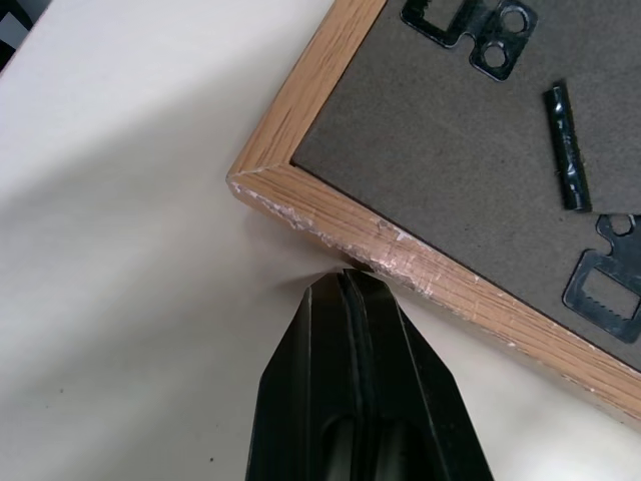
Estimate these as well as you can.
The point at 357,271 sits 3.2 in from the camera.
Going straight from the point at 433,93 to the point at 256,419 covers 2.9 in.
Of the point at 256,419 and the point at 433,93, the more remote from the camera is the point at 433,93.
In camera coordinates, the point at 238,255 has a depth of 4.0 in.
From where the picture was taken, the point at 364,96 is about 3.3 in away.
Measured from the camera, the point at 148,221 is 4.0 in away.
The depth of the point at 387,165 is 3.3 in.
